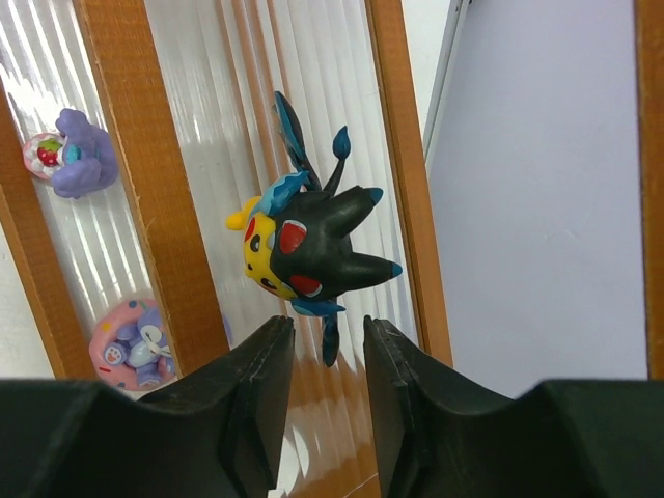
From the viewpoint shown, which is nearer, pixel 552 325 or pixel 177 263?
pixel 177 263

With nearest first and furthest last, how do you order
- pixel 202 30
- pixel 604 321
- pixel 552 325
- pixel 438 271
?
1. pixel 438 271
2. pixel 202 30
3. pixel 604 321
4. pixel 552 325

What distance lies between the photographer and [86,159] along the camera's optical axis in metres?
0.194

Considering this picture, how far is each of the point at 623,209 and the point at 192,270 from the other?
1.163 ft

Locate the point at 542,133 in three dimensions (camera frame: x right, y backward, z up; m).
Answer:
(0.217, -0.415, 0.117)

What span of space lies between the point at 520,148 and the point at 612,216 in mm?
124

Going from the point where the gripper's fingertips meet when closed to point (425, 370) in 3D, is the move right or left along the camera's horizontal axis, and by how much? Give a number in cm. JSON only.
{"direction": "right", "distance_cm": 2.3}

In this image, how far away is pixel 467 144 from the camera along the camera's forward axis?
482 millimetres

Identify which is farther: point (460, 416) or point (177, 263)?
point (177, 263)

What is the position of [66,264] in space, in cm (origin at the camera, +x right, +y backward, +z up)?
(-16.2, -24.9, -1.0)

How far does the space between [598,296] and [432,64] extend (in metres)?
0.294

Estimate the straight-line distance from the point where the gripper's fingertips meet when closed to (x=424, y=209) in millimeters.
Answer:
96

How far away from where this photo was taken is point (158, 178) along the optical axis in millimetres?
137

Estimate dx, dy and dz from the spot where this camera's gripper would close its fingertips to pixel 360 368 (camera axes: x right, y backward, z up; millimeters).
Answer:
(19, -63, -44)

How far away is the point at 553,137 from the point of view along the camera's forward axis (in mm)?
404

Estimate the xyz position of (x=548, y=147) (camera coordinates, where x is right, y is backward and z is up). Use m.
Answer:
(0.219, -0.406, 0.100)

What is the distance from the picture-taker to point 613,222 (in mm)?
341

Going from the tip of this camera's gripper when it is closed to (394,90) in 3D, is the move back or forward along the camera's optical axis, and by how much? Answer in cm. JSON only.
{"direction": "forward", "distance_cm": 5.1}

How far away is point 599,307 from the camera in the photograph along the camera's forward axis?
0.334 meters

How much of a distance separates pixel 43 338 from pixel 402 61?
24.9 cm

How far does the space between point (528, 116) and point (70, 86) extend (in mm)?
417

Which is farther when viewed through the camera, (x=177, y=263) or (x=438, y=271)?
(x=438, y=271)

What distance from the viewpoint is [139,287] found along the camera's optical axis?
0.282m

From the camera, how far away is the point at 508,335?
38.7 cm

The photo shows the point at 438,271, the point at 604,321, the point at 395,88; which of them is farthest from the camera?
the point at 604,321

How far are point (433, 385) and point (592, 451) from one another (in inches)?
1.93

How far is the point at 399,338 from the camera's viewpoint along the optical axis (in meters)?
0.108
